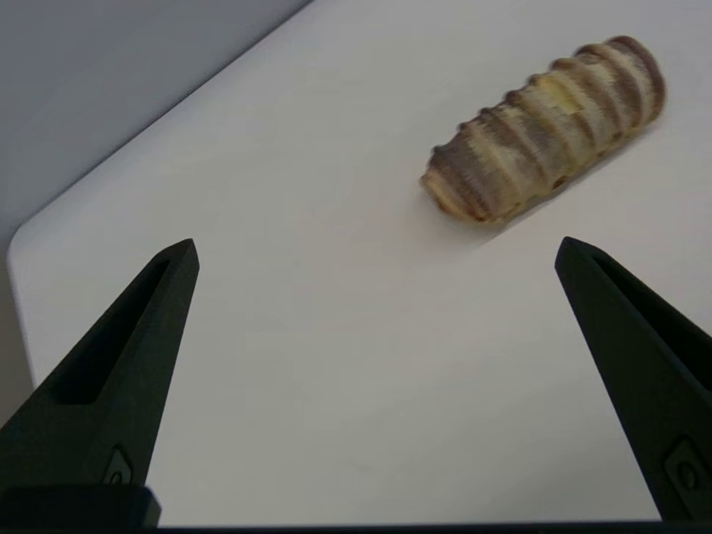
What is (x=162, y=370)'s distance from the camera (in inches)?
3.64

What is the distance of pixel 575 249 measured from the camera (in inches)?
4.43

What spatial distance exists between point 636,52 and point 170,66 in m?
0.361

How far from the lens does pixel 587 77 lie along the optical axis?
0.926ft

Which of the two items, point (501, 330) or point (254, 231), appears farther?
point (254, 231)

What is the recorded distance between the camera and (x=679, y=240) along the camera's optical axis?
285 millimetres

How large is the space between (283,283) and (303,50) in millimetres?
211

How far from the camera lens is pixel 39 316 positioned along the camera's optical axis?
0.449m

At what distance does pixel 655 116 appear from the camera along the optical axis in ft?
0.958

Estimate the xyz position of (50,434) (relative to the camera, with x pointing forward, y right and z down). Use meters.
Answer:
(0.066, -0.043, 0.024)

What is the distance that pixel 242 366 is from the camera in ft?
1.186

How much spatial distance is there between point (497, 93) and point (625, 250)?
0.143m

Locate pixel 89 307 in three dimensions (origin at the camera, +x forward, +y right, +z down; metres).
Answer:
(0.430, -0.244, 0.037)

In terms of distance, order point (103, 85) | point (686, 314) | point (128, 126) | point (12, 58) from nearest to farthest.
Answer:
1. point (686, 314)
2. point (12, 58)
3. point (103, 85)
4. point (128, 126)

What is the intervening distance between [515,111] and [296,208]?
0.578 feet

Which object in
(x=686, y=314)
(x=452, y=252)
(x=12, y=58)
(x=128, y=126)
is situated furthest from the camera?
(x=128, y=126)

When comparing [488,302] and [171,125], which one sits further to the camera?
[171,125]

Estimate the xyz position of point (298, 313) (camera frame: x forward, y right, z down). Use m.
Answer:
(0.357, -0.043, 0.035)

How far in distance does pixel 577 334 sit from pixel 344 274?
15.9cm

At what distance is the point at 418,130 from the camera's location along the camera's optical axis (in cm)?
36.3

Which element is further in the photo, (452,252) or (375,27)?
(375,27)

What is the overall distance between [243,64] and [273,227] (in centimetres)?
17.0

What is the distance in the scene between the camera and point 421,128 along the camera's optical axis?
362mm
